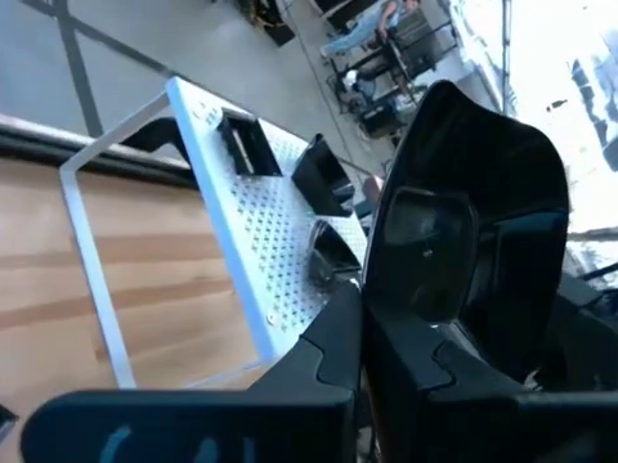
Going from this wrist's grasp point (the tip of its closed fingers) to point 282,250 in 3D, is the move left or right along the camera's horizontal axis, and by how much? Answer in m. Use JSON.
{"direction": "left", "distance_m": 0.037}

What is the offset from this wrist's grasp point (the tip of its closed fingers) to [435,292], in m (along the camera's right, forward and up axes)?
(0.028, 0.030, -0.001)

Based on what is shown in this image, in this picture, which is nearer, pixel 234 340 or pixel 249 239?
pixel 249 239

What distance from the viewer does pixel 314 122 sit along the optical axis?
169.86 inches

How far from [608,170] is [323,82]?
3.235 m

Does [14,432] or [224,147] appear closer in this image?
[14,432]

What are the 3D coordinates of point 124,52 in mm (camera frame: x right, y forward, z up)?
(-896, 2063, 873)

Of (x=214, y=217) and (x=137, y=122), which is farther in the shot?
(x=137, y=122)

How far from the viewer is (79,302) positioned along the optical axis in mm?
354

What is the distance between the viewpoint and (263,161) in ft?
1.246

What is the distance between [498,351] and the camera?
0.147 metres

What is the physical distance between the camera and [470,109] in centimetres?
11.7

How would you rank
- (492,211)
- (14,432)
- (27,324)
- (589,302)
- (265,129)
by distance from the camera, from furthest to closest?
(265,129)
(27,324)
(14,432)
(589,302)
(492,211)

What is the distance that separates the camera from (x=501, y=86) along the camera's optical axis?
188.92 inches

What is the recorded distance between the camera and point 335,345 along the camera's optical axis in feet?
0.233

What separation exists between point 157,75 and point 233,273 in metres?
2.230

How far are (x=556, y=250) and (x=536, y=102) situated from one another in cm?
520.0

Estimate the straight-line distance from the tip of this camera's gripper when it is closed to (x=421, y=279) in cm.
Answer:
3.5

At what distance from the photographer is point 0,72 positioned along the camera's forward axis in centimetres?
141.6

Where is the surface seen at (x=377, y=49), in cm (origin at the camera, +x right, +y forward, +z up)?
(89.4, 536.0, 235.2)

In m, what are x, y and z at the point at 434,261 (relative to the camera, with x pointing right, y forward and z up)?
(0.042, 0.137, -0.010)

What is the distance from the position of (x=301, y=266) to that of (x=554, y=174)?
266mm

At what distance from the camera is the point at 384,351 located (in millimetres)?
77

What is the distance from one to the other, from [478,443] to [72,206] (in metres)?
0.415

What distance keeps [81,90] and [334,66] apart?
14.946 ft

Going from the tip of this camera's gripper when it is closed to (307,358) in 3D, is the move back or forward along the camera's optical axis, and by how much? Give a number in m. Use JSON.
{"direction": "back", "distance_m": 0.043}

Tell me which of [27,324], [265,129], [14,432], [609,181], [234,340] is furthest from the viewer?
[609,181]
